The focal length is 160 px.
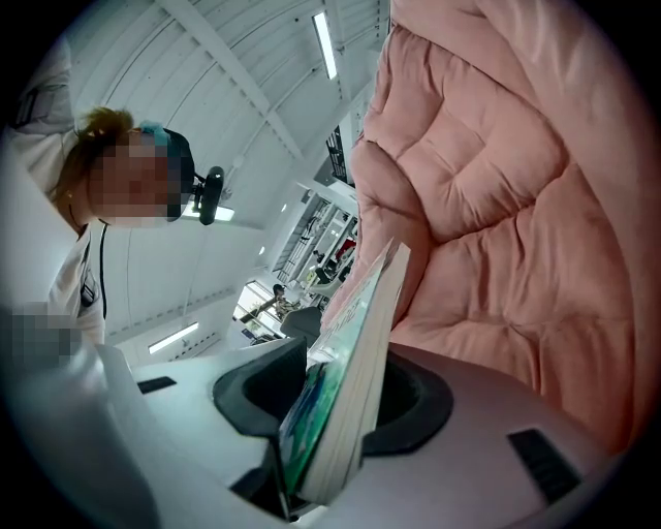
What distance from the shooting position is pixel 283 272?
3507 mm

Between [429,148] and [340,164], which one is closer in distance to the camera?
[429,148]

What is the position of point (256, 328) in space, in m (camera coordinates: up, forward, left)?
(-1.951, 4.243, 2.292)

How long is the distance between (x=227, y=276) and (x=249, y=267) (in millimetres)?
585

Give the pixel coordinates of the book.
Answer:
(351,383)

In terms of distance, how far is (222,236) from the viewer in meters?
2.581

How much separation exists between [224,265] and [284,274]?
1380 mm

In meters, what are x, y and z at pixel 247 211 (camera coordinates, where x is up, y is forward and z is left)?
(1.084, 2.933, 1.779)

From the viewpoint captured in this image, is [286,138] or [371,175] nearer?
[371,175]

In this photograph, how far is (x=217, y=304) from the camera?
3.238 metres

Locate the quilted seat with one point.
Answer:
[496,208]

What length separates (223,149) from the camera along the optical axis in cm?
165.7

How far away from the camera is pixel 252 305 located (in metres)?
3.975

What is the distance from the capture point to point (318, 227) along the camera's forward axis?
292.0 cm

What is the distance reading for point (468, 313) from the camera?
0.682 feet

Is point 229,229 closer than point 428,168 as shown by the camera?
No

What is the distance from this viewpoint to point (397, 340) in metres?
0.285

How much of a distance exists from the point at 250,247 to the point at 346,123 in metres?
4.343

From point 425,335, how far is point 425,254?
0.199 m
